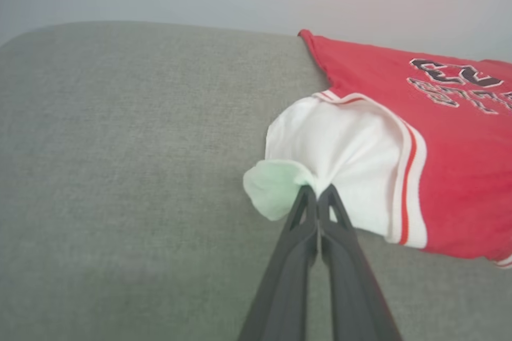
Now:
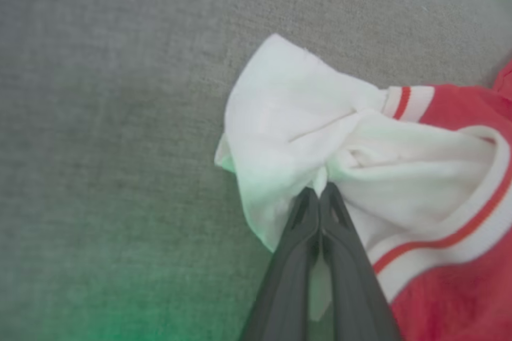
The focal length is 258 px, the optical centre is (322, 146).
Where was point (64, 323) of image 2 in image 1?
out of view
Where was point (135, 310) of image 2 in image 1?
out of view
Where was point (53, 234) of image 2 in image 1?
out of view
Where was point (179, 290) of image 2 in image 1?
out of view
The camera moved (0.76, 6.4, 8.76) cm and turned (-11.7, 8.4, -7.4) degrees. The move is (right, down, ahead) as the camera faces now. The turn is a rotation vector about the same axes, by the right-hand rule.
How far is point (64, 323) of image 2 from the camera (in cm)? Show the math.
In image 1: out of view, so can't triangulate
Depth ≈ 6.6 cm
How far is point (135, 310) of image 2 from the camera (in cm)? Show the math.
In image 1: out of view, so can't triangulate
Depth ≈ 7.3 cm
